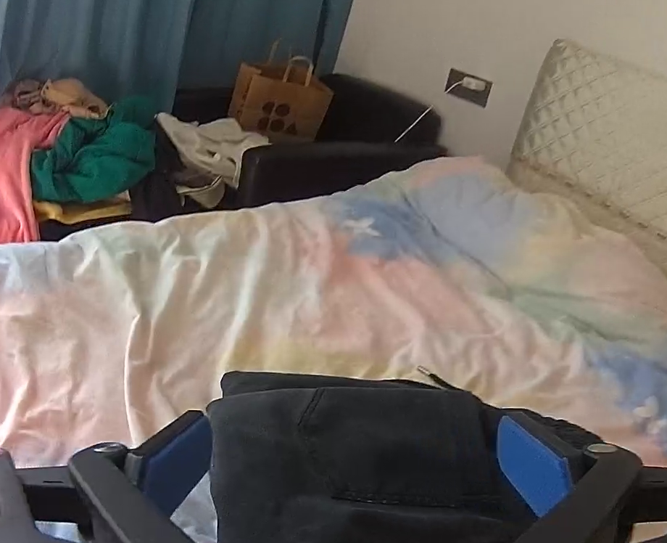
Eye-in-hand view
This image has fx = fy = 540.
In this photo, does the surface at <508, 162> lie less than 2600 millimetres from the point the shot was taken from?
yes
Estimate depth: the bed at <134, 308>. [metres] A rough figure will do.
I'd say 0.66 metres.
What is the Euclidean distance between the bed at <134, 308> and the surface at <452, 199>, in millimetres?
They're about 698 millimetres apart.
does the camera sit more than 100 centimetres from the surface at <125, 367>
no
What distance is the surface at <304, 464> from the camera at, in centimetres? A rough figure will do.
About 44 centimetres.
